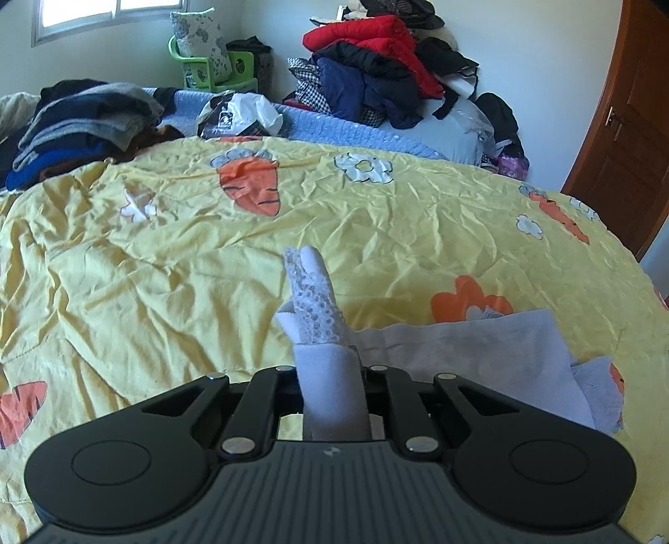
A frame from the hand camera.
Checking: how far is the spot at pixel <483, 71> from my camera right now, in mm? 1409
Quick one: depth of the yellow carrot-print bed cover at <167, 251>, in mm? 274
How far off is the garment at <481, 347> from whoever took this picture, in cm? 25.1
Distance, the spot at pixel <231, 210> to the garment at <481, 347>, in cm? 29.6
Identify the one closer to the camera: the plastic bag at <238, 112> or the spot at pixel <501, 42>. plastic bag at <238, 112>
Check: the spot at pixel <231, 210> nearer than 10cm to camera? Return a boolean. false
